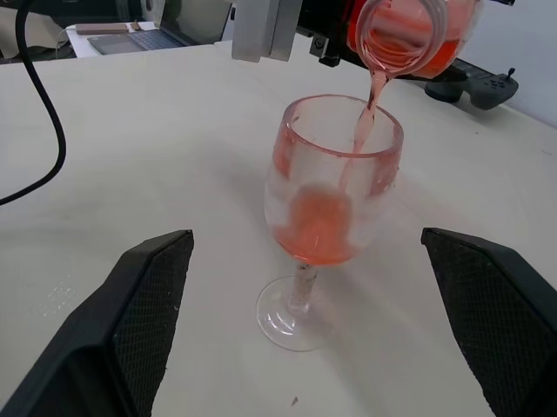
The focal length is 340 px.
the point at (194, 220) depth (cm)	33.6
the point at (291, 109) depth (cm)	17.2
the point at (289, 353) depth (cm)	24.8
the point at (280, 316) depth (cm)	26.9
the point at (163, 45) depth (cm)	101.1
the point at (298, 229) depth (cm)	18.4
